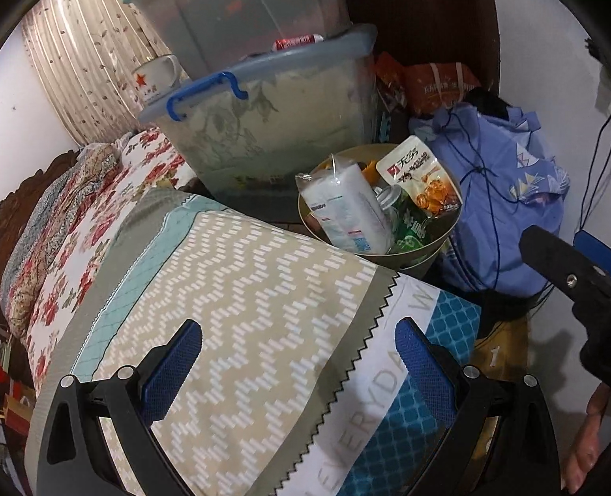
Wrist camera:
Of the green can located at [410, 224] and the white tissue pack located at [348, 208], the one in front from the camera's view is the white tissue pack.
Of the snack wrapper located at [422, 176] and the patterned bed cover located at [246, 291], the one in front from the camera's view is the patterned bed cover.
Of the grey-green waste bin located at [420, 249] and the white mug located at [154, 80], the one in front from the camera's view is the grey-green waste bin.
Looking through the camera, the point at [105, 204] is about 82.2 centimetres away.
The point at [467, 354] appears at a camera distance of 14.9 centimetres.
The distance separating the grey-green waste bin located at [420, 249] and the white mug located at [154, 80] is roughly 52.3 centimetres.
